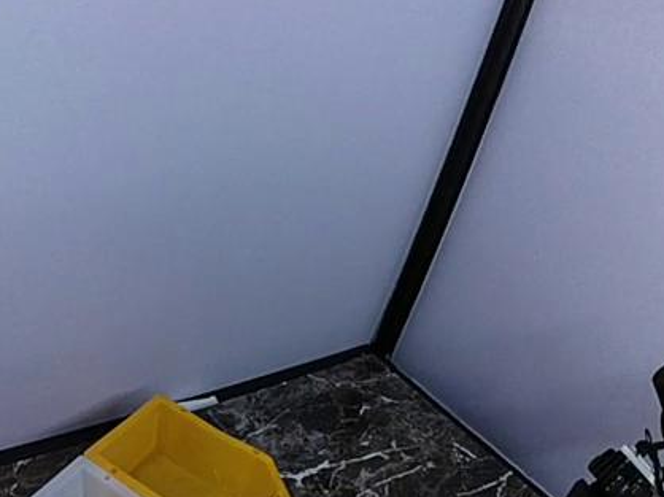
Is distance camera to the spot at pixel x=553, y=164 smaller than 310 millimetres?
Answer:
nope
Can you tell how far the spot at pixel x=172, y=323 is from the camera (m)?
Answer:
About 0.603 metres.
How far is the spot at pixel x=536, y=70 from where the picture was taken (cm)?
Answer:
70.7 centimetres from the camera.
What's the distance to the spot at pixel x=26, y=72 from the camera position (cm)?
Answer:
Looks like 36.6 centimetres.
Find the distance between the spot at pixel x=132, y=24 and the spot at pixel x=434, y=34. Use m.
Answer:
0.389 metres or so.
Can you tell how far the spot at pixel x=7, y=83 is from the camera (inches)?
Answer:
14.1 inches, roughly.
